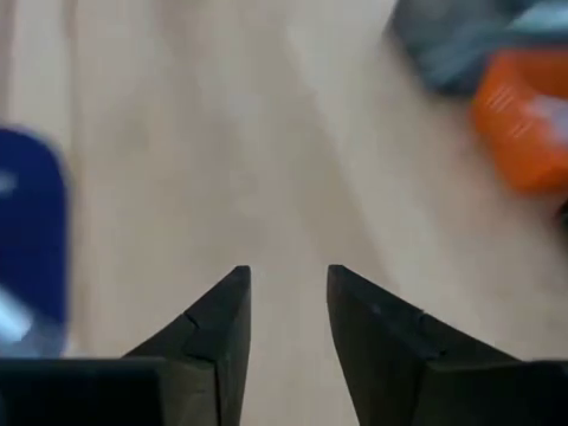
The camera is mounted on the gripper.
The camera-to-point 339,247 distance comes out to 26.1 cm.
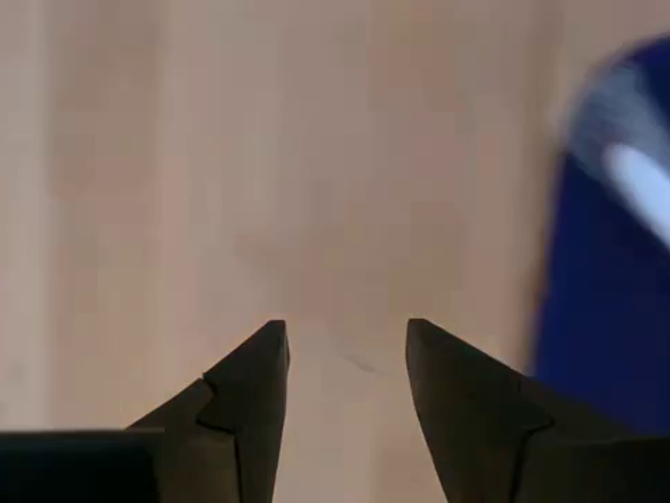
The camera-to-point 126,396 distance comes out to 18.2 cm.
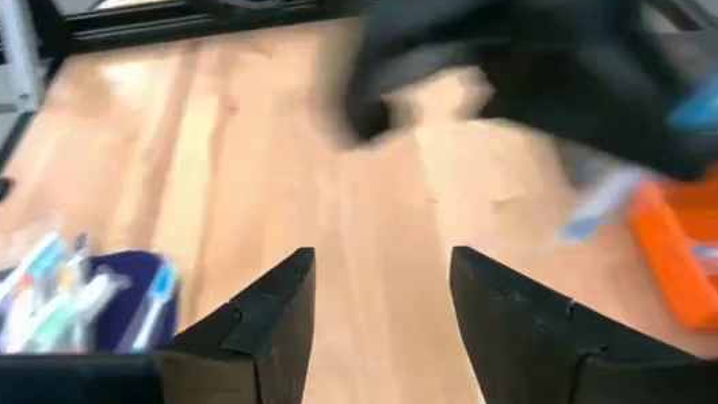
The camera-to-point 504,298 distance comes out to 7.9 cm.
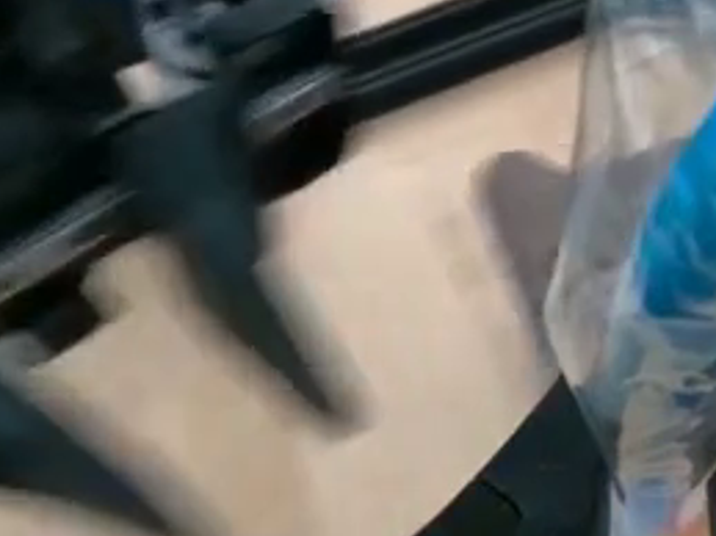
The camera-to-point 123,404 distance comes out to 46.6 cm.
